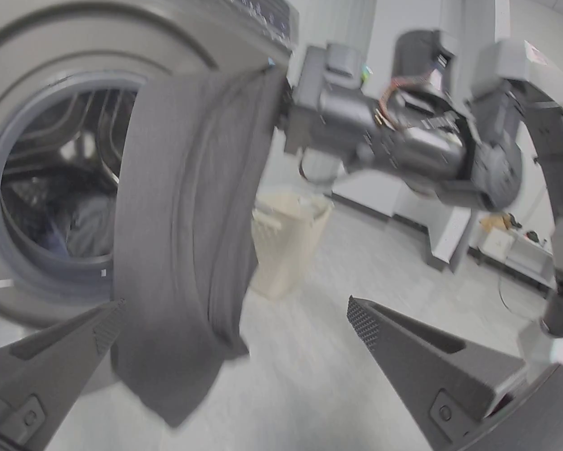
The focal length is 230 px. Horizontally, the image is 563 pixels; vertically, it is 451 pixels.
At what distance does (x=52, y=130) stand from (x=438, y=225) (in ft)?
7.897

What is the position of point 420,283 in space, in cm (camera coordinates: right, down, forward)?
(86.4, 37.7, 139.3)

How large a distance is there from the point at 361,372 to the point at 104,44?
3.178 feet

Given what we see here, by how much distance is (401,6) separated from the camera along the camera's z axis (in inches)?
68.16

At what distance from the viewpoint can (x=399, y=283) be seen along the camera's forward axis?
1324 mm

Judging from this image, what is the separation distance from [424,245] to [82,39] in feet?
8.441

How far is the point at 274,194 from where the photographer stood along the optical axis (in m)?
1.051

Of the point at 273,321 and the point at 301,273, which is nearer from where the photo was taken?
the point at 273,321

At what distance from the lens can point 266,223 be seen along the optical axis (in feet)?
2.625

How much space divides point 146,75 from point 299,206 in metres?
0.953

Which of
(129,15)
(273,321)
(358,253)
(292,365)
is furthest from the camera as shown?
(358,253)

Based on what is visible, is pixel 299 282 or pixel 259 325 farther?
pixel 299 282

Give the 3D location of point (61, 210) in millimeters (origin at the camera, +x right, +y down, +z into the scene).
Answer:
(-441, -13, 344)

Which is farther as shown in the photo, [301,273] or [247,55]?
[301,273]

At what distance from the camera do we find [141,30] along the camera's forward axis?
168 millimetres

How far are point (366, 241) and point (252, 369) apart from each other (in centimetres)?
141.9

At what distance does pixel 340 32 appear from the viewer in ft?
4.758

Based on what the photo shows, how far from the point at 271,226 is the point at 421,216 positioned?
2270 mm

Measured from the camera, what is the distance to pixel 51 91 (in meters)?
0.129

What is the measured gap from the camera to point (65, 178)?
373mm

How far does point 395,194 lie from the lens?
94.08 inches

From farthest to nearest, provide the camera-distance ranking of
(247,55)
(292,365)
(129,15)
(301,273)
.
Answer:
(301,273)
(292,365)
(247,55)
(129,15)

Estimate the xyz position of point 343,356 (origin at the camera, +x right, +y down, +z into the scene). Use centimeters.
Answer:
(21.6, 43.6, 74.9)
